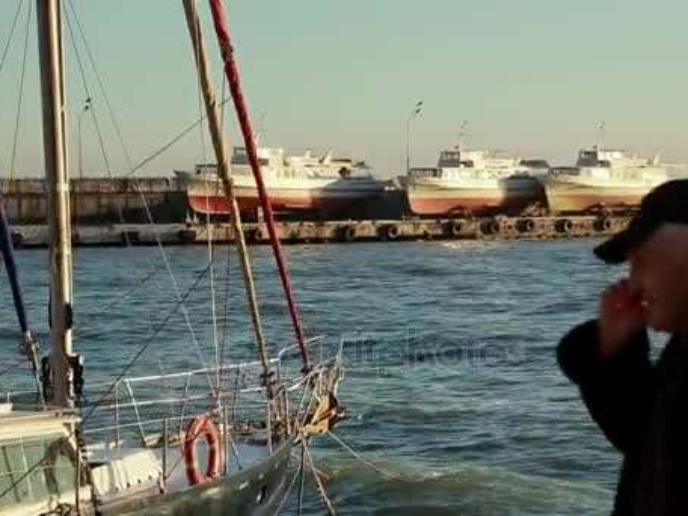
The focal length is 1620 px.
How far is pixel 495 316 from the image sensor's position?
48109 mm

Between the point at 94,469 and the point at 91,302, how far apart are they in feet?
134

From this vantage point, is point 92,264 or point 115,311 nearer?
point 115,311

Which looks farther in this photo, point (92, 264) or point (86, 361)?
point (92, 264)

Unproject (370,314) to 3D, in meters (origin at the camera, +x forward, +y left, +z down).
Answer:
(48.56, -0.79, 1.69)

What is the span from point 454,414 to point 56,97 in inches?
595

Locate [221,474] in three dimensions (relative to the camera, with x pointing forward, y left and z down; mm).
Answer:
(14368, 1085, 1912)

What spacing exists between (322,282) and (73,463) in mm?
49084

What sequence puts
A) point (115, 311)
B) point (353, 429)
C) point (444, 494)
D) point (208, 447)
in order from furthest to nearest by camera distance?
point (115, 311), point (353, 429), point (444, 494), point (208, 447)

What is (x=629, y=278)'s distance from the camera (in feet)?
12.3

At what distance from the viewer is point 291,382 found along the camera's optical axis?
1819 cm

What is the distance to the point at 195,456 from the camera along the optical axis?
14145mm

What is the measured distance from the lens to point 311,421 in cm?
1737

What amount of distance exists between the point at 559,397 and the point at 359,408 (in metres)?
3.97

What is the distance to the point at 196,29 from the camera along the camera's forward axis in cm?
1681

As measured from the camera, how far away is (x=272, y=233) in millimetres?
17972

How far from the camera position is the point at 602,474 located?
22372mm

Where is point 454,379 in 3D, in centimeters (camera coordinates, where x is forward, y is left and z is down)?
(3284, -224, 246)

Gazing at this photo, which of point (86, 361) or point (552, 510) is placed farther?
point (86, 361)

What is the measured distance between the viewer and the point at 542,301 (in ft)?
174

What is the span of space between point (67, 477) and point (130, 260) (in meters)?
63.8

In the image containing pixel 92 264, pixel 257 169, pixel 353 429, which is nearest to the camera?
pixel 257 169

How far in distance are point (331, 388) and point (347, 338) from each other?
2310 centimetres
